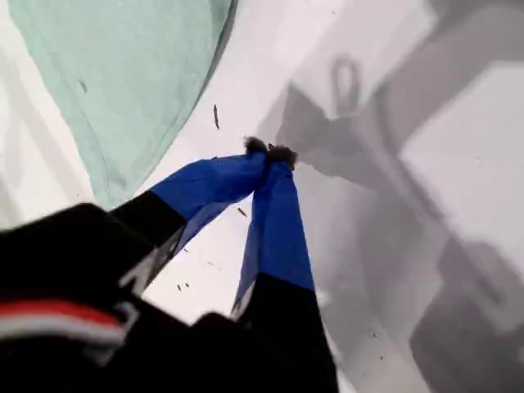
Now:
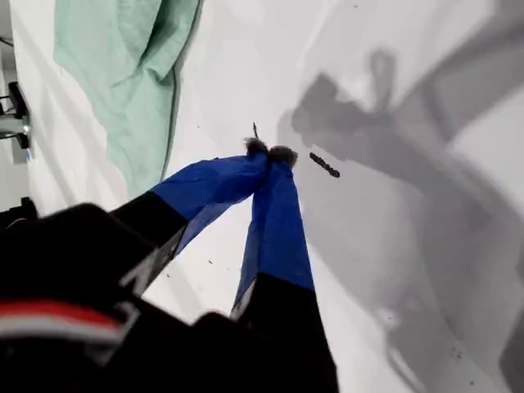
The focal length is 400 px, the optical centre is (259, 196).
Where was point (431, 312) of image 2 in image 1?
[358, 295]
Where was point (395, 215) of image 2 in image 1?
[339, 208]
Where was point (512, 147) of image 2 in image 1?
[450, 165]
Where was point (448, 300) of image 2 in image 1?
[374, 286]
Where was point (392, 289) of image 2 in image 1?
[326, 273]
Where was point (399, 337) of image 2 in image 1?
[326, 315]
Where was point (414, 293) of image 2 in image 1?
[345, 278]
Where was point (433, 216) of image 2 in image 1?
[373, 214]
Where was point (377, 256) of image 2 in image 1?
[317, 242]
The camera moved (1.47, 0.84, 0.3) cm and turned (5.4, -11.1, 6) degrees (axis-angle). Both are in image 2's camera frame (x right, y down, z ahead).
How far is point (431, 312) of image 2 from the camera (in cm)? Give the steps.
In image 1: (358, 295)
Lens distortion: small
Without the rotation = (358, 295) rotated by (-5.4, 11.1, -6) degrees = (463, 329)
Shift in x = 463 - 431 = 32 px
Pixels from centre = 463 - 259 = 204 px
Depth = (focal length * move right - pixels from centre * move ahead) / shift = (400 * 1.47 - 204 * 0.3) / 32 = (588 - 61.2) / 32 = 526.8 / 32 = 16.5 cm
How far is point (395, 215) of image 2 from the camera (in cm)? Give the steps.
In image 1: (339, 208)
Lens distortion: small
Without the rotation = (339, 208) rotated by (-5.4, 11.1, -6) degrees = (428, 235)
Shift in x = 428 - 395 = 33 px
Pixels from centre = 428 - 259 = 169 px
Depth = (focal length * move right - pixels from centre * move ahead) / shift = (400 * 1.47 - 169 * 0.3) / 33 = (588 - 50.7) / 33 = 537.3 / 33 = 16.3 cm
